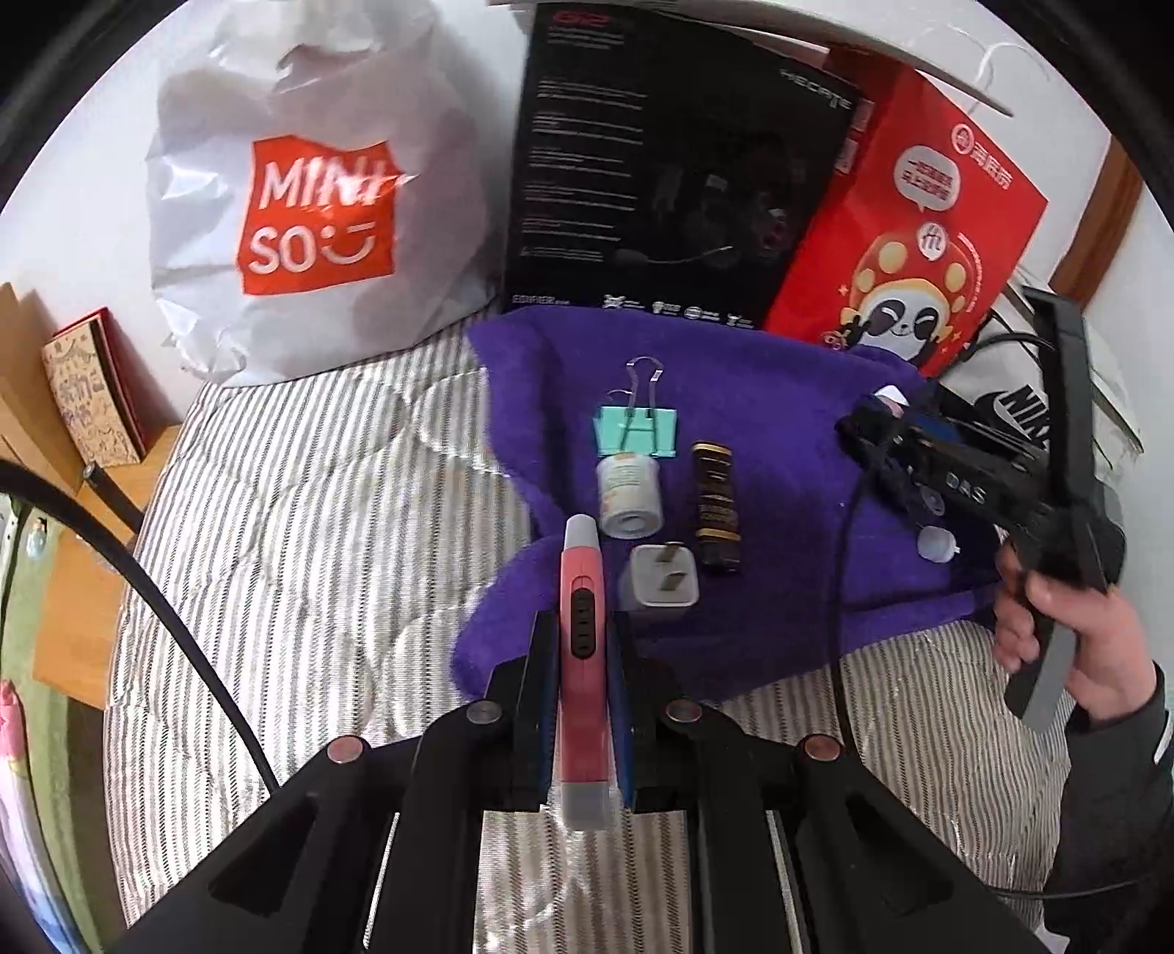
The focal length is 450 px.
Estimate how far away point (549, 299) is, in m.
0.291
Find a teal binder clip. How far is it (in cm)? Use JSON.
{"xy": [629, 428], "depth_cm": 23.4}
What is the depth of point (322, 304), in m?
0.193
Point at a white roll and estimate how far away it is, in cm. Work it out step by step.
Pixel: (629, 478)
Edge pixels: (627, 452), (631, 538)
Span in the image = √((631 - 627)² + (538 - 452)²) = 86 px
Physical span ≈ 3.9 cm
Distance from the camera = focal length × physical span / span in the image = 450 × 3.9 / 86 = 20.4 cm
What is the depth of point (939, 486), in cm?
15.4
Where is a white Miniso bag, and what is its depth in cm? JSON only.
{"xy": [315, 194], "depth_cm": 13.9}
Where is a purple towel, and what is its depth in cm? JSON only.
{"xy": [764, 395], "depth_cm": 29.0}
